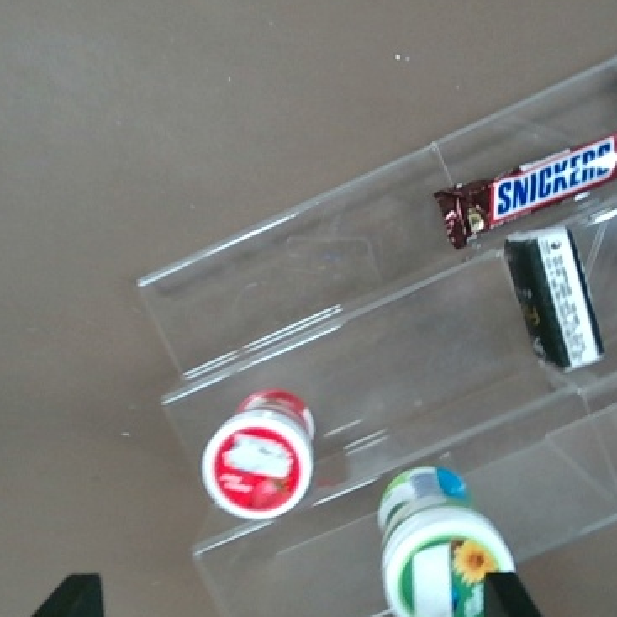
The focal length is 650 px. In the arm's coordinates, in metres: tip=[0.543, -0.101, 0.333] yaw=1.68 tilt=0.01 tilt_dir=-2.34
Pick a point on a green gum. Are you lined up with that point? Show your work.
Green gum: pixel (444, 558)
Spot straight below the gripper: (331, 373)
Offset right in the picture ~ 0.051 m
Offset up in the picture ~ -0.046 m
Picture right, in the arm's axes = (cos(yaw), sin(yaw)) = (cos(1.68), sin(1.68)) = (-0.109, 0.994)
Picture up, in the arm's axes = (-sin(yaw), cos(yaw)) = (-0.994, -0.109)
Move = offset right * picture right + offset up * picture up = 0.051 * (-0.109, 0.994) + (-0.046) * (-0.994, -0.109) = (0.040, 0.056) m
Goal = tip + move = (0.543, -0.101) + (0.040, 0.056) = (0.583, -0.045) m
Distance to move = sqrt(0.040**2 + 0.056**2) = 0.069 m
Lined up (within 0.02 m)? 0.069 >= 0.02, so no
